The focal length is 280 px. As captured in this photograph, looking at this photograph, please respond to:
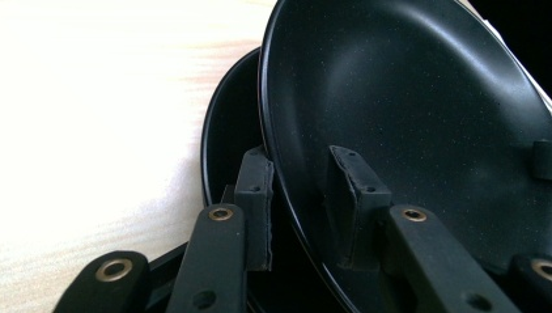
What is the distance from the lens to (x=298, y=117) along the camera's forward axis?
13.0cm

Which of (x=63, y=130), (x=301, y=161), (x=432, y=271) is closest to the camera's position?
(x=432, y=271)

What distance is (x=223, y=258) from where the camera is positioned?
0.055 metres

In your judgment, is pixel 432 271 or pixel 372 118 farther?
pixel 372 118

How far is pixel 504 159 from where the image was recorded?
182mm

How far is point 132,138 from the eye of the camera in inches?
6.09

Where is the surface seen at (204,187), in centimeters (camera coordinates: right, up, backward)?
(-2.5, -1.1, -9.9)

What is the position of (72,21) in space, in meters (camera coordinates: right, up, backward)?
(-0.127, 0.084, -0.177)

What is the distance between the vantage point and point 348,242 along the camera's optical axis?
79mm

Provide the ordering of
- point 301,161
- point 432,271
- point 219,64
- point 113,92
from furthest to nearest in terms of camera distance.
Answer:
point 219,64
point 113,92
point 301,161
point 432,271

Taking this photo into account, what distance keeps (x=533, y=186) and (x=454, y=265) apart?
17.6 cm

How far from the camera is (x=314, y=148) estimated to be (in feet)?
0.424

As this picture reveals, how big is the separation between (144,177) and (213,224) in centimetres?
9.8

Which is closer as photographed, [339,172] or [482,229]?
[339,172]

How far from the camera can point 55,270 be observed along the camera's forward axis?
0.377 feet

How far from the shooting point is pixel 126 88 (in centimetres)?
16.8

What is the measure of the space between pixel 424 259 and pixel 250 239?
0.042 metres

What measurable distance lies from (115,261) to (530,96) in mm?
250

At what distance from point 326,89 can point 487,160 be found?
117mm

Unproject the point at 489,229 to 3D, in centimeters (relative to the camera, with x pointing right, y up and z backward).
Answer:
(12.3, -4.2, -16.1)

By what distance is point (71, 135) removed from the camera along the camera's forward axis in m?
0.143

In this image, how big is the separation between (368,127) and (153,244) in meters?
0.130

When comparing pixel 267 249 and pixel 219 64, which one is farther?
pixel 219 64
